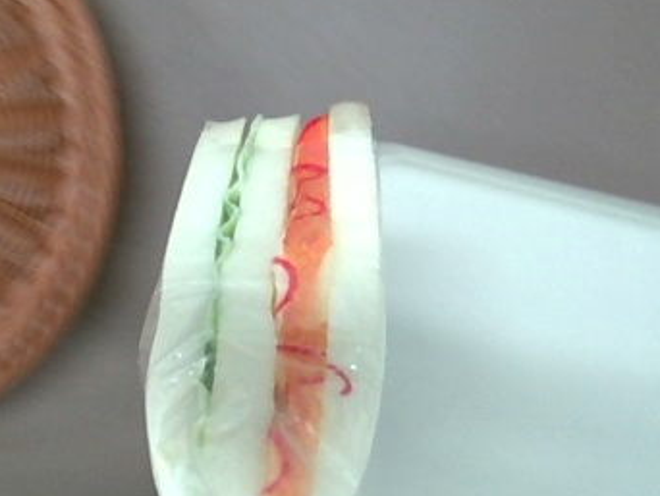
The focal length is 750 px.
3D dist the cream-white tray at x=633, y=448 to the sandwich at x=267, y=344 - 0.340 m.
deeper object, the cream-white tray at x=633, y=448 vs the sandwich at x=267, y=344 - The cream-white tray.
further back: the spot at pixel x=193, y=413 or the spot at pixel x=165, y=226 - The spot at pixel x=165, y=226.
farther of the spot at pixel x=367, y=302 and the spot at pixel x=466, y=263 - The spot at pixel x=466, y=263.
